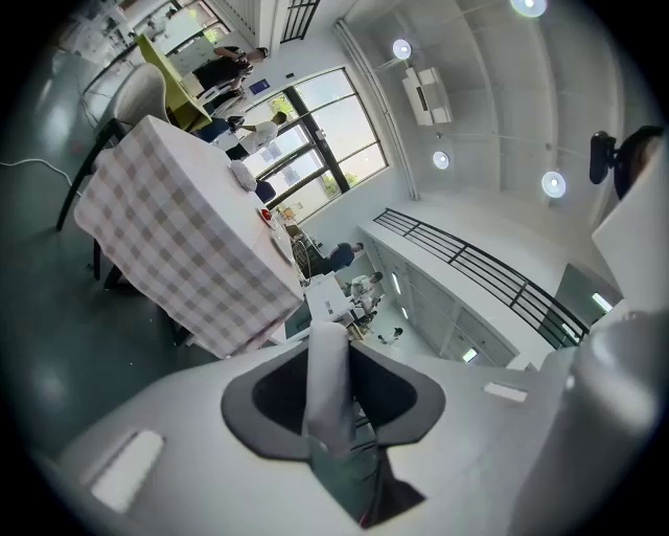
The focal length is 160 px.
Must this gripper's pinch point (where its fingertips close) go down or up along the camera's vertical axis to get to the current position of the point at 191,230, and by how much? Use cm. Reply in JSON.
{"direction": "up", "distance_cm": 13.7}

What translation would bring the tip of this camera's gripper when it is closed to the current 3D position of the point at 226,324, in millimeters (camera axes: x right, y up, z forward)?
(-351, -131, 318)

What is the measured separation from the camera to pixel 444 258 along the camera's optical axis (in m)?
3.37

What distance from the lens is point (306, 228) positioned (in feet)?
16.19

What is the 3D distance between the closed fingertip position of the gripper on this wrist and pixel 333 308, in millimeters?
772

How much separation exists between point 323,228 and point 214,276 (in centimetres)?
491.1

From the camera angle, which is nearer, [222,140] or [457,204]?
[222,140]

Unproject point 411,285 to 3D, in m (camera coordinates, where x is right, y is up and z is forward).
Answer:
(2.358, -0.593, 4.545)

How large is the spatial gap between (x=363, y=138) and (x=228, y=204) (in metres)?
5.49

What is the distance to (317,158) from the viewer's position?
13.820 ft

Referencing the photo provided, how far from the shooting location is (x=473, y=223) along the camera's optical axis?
132.47 inches

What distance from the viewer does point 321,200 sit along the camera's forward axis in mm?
4927

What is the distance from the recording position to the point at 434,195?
15.631 ft

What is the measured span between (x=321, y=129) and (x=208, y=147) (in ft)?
15.07

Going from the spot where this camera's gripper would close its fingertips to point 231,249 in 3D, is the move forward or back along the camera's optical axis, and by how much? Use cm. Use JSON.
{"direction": "forward", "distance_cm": 24.5}

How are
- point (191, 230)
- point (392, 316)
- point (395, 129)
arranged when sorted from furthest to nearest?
point (392, 316) → point (395, 129) → point (191, 230)

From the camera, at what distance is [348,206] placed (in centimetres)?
499.3

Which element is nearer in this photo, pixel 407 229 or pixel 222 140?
pixel 222 140

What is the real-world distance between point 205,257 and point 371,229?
17.095 ft

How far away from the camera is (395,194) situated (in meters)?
5.26

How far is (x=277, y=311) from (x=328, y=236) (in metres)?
4.95

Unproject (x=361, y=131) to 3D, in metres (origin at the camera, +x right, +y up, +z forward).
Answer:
(0.828, 4.175, 3.991)

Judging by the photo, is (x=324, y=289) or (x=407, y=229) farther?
(x=407, y=229)

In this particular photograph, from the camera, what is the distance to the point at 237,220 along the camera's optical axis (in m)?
0.40

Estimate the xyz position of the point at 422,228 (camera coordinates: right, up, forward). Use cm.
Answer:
(258.3, 108.9, 420.6)

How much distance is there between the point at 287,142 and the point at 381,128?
294.3 cm

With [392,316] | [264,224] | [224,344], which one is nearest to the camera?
[224,344]
